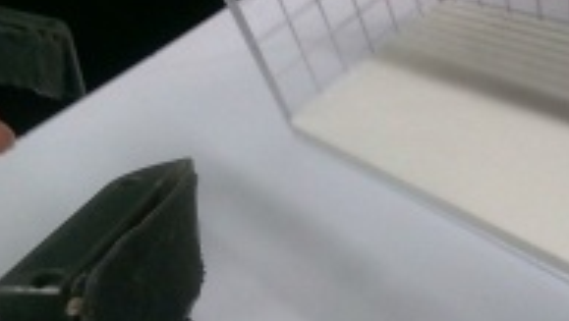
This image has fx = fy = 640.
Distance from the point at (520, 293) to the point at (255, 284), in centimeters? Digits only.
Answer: 13.6
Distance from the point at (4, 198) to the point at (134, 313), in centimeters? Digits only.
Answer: 46.1
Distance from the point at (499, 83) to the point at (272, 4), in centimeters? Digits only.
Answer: 27.8
